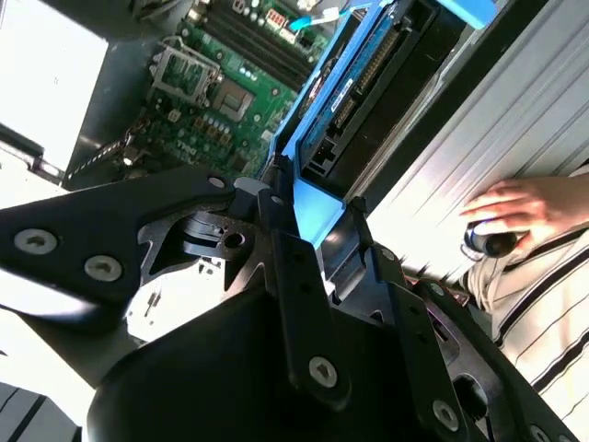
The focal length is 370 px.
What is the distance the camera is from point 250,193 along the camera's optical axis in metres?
0.12

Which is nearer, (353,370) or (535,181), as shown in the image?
(353,370)

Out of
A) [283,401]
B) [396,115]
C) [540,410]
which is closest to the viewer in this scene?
[283,401]

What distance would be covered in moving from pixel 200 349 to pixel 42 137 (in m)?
0.35

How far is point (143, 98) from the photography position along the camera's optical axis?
0.44m

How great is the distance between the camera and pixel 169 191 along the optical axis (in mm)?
95

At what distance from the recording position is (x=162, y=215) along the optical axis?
87 millimetres

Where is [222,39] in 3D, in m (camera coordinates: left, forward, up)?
(0.079, 0.404, 0.201)

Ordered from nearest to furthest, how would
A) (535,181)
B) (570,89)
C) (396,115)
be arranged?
(396,115), (570,89), (535,181)

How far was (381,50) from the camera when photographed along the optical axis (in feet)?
0.44

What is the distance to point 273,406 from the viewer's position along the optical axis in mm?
62

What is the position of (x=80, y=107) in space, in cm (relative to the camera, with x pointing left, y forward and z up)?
(18.3, 31.1, 9.6)

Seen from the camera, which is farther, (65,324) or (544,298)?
(544,298)

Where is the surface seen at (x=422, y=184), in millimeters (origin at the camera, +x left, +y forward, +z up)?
(-179, 501, 48)

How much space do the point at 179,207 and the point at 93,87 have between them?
0.27m

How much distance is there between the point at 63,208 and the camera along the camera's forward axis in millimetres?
74

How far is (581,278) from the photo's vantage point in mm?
551

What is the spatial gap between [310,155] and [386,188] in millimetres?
178

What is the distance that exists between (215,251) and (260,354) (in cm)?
4.6

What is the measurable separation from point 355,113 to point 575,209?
0.46 meters

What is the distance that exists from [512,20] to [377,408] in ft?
0.95

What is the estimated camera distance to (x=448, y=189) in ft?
1.65

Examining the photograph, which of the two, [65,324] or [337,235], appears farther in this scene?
[337,235]
